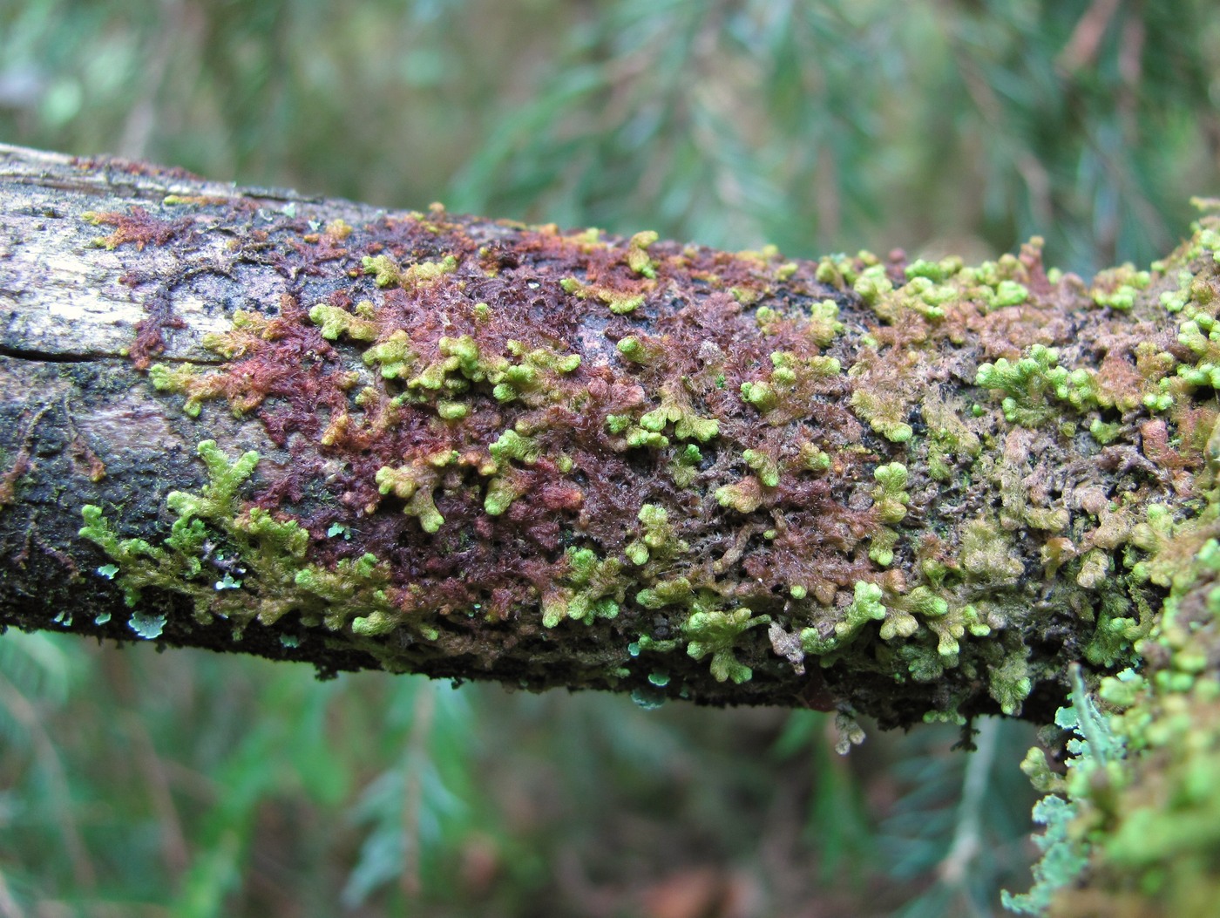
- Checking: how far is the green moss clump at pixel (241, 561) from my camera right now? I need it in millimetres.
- Along the camera's viewing axis, the green moss clump at pixel (241, 561) is 66 millimetres out.
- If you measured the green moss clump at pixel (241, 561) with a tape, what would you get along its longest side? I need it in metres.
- Physically, the green moss clump at pixel (241, 561) is about 0.022 metres in length.
